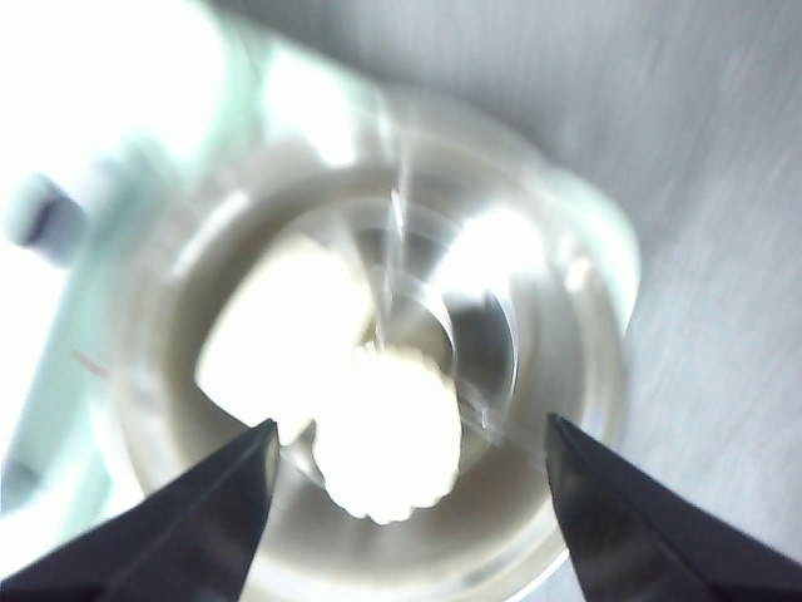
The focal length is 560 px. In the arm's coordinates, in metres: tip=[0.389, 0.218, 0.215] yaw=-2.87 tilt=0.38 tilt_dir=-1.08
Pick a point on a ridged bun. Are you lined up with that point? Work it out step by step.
Ridged bun: pixel (385, 438)
Going straight down, the gripper lands at: (429, 387)
Gap right in the image: about -0.015 m
Gap up in the image: about -0.017 m
Image right, in the arm's axes = (cos(yaw), sin(yaw)) = (cos(-2.87), sin(-2.87)) = (-0.963, -0.268)
Image up, in the arm's axes = (-sin(yaw), cos(yaw)) = (0.268, -0.963)
Move = gap right * image right + gap up * image up = -0.015 * (-0.963, -0.268) + (-0.017) * (0.268, -0.963) = (0.010, 0.020) m
Target = tip + move = (0.389, 0.218) + (0.010, 0.020) = (0.399, 0.238) m
Distance to move = sqrt(0.010^2 + 0.020^2) = 0.022 m
Lined up (within 0.02 m)? 0.022 >= 0.02, so no
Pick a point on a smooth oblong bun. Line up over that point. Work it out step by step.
Smooth oblong bun: pixel (282, 332)
Going straight down, the gripper lands at: (429, 387)
Gap right in the image: about -0.047 m
Gap up in the image: about 0.019 m
Image right, in the arm's axes = (cos(yaw), sin(yaw)) = (cos(-2.87), sin(-2.87)) = (-0.963, -0.268)
Image up, in the arm's axes = (-sin(yaw), cos(yaw)) = (0.268, -0.963)
Move = gap right * image right + gap up * image up = -0.047 * (-0.963, -0.268) + 0.019 * (0.268, -0.963) = (0.050, -0.006) m
Target = tip + move = (0.389, 0.218) + (0.050, -0.006) = (0.439, 0.212) m
Distance to move = sqrt(0.050^2 + (-0.006)^2) = 0.050 m
Already lined up (within 0.02 m)? 0.050 >= 0.02, so no
